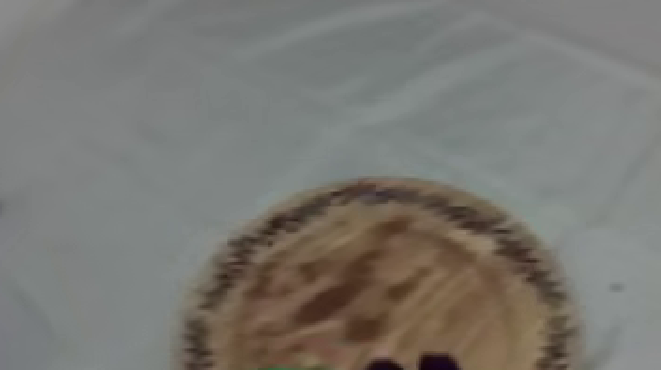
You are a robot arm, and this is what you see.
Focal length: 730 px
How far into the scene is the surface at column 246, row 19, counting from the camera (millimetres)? 800 millimetres
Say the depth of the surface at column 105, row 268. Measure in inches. 24.1 inches
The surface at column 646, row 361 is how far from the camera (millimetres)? 480 millimetres
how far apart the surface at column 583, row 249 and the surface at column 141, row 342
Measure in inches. 14.1 inches
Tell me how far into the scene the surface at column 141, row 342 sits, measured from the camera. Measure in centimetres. 56.0 centimetres
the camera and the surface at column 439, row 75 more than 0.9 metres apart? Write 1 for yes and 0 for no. 0
